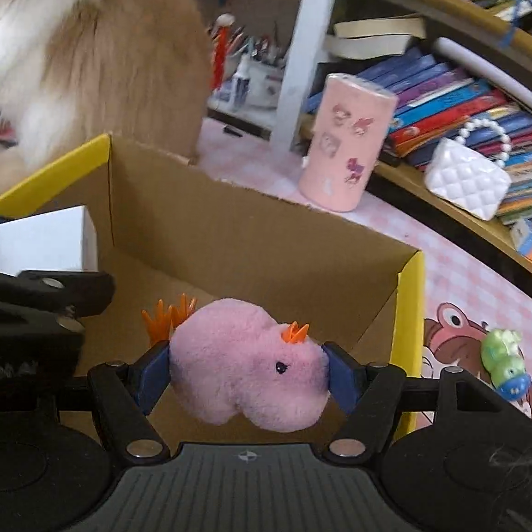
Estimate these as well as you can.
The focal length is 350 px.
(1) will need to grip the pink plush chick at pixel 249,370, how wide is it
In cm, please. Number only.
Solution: 6.0
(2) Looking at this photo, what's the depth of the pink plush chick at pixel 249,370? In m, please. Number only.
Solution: 0.120
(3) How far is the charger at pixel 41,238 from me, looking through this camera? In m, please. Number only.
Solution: 0.136
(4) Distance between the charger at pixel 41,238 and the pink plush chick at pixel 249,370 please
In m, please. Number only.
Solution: 0.107
